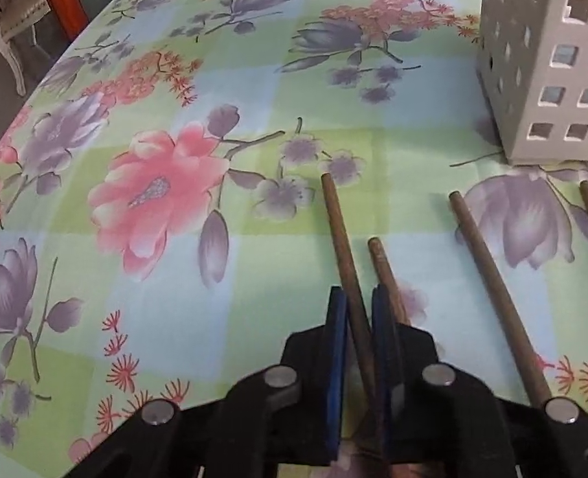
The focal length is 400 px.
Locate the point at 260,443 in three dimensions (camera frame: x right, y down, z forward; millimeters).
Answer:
(-7, 35, 62)

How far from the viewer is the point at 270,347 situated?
134mm

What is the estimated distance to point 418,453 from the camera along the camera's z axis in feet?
0.215

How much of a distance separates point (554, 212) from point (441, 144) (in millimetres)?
58

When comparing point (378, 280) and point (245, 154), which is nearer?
point (378, 280)

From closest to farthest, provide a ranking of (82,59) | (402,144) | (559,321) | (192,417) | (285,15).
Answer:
(192,417), (559,321), (402,144), (285,15), (82,59)

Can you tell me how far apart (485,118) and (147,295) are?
0.170 m

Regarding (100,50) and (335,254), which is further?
(100,50)

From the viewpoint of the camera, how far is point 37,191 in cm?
20.7

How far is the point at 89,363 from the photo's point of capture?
0.144 metres

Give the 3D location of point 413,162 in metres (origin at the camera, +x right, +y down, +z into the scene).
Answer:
(0.050, -0.032, 0.162)

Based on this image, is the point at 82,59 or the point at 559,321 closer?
the point at 559,321

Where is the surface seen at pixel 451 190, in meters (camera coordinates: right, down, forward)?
(0.063, -0.019, 0.151)

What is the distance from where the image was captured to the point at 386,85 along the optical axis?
191mm

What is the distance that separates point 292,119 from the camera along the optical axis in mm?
190

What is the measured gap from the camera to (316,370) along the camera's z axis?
8.5cm

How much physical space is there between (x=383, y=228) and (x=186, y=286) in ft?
0.260

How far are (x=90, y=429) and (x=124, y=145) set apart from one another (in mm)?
148

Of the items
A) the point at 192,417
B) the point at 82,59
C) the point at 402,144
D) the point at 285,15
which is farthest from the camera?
the point at 82,59

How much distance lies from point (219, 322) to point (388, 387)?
80mm

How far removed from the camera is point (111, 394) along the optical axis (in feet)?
0.444

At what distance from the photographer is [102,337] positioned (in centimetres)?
14.9

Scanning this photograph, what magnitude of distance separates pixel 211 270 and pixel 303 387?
0.275 feet
